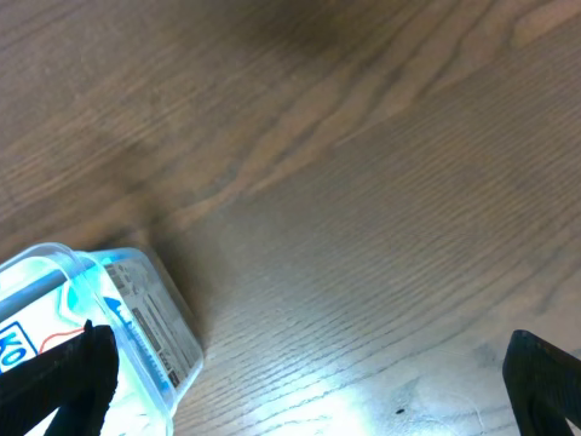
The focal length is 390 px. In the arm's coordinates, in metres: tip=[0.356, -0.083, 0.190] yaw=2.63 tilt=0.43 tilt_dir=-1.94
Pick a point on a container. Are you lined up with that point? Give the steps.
Container: pixel (24, 308)
Going straight down, the gripper lands at: (328, 263)
Offset right in the image ≈ -0.217 m
Offset up in the image ≈ -0.031 m
Image right, in the arm's axes = (cos(yaw), sin(yaw)) = (cos(2.63), sin(2.63)) = (-0.872, 0.490)
Image up, in the arm's axes = (-sin(yaw), cos(yaw)) = (-0.490, -0.872)
Move = offset right × image right + offset up × image up = -0.217 × (-0.872, 0.490) + (-0.031) × (-0.490, -0.872) = (0.204, -0.079) m
Target = tip + move = (0.356, -0.083) + (0.204, -0.079) = (0.560, -0.162) m
Distance to move = √(0.204² + (-0.079)²) = 0.219 m
Lined up (within 0.02 m)? 0.219 ≥ 0.02, so no
